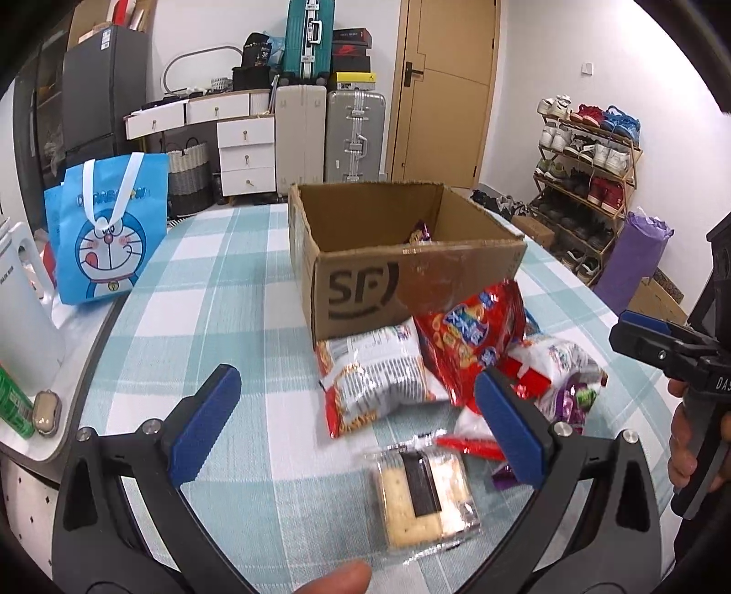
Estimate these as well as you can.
Estimate the distance between the camera and the white-and-red bag at (x=375, y=375). (in mm)
183
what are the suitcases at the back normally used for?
packing clothes for travel
How far away from the viewer does the spot at pixel (x=403, y=144) sit (mm)?
2258
What's the camera depth reading for the shoe rack at (x=585, y=183) (mm)?
1253
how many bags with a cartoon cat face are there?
there is one bag with a cartoon cat face.
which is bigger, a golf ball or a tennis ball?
a tennis ball
Compare the depth of the open cardboard box at (x=366, y=293) and the purple snack packet at (x=419, y=234); which is closer to the camera?
open cardboard box
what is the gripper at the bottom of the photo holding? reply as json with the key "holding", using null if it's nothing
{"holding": null}
